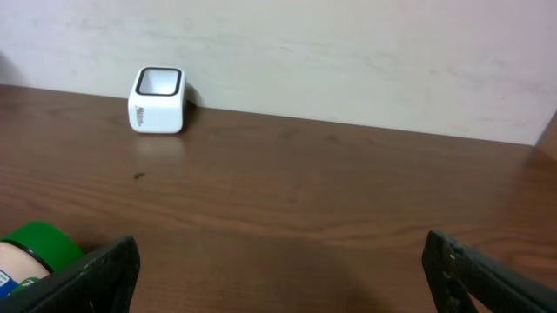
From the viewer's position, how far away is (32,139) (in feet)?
1.43

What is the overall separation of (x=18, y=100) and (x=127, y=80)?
20.4 centimetres

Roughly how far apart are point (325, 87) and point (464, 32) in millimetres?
253

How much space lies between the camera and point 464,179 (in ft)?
1.51

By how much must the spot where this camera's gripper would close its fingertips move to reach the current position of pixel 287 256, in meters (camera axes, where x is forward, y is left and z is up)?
(0.203, -0.013, -0.072)

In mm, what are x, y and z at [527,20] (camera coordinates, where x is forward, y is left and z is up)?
(471, -423, 227)

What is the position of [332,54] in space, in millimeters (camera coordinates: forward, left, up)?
(524, -104, 188)

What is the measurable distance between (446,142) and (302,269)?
45.7 cm

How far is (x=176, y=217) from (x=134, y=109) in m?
0.23

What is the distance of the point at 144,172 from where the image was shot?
0.39 m

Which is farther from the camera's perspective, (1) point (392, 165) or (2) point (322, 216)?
(1) point (392, 165)

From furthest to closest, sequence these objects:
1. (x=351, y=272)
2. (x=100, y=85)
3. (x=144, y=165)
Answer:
(x=100, y=85) → (x=144, y=165) → (x=351, y=272)

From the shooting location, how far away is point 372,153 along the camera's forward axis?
1.651 ft

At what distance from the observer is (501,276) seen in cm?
6.4

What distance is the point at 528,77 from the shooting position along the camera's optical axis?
0.52 m

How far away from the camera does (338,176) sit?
434 millimetres

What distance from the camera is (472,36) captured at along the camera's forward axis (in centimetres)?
48.9

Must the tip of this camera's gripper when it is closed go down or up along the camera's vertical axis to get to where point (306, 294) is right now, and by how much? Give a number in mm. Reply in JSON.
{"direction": "down", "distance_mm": 95}

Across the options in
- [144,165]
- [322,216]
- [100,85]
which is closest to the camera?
[322,216]

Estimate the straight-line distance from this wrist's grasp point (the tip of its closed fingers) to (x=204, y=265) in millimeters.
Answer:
210

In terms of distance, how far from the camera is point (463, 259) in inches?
2.95

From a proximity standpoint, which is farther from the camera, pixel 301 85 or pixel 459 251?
pixel 301 85

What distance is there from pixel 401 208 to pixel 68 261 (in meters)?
0.37

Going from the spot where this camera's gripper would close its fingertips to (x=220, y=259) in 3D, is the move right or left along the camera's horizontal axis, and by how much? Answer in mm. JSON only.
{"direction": "left", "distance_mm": 56}

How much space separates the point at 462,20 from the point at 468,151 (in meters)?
0.24

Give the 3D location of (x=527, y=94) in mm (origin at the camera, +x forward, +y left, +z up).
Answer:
(532, -479, 116)
